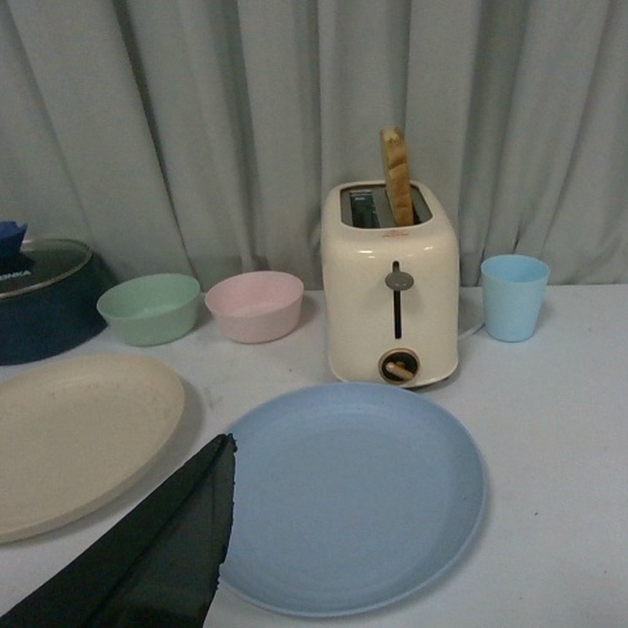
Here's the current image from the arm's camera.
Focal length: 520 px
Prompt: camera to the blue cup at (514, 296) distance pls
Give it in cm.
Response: Along the camera's viewing axis, the blue cup at (514, 296) is 57.0 centimeters out.

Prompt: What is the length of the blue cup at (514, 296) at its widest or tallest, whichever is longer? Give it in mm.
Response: A ruler laid along the blue cup at (514, 296) would read about 105 millimeters.

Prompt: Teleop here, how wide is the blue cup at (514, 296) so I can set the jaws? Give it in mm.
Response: The real-world width of the blue cup at (514, 296) is close to 66 millimeters.

